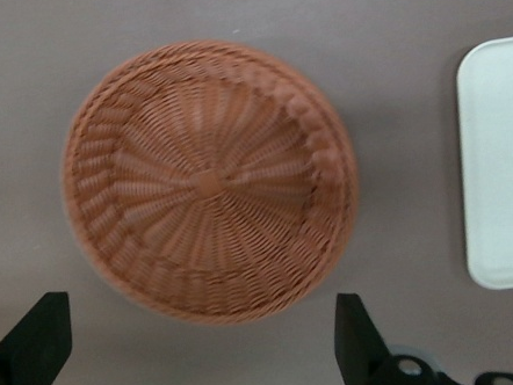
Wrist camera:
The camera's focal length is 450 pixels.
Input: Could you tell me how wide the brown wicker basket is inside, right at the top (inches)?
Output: 10.8
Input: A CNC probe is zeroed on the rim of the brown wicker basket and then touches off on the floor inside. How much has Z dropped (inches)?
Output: 1.8
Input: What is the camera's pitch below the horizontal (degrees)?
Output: 72
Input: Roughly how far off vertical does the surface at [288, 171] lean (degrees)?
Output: 86
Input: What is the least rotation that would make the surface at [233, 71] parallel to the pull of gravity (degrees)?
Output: 27
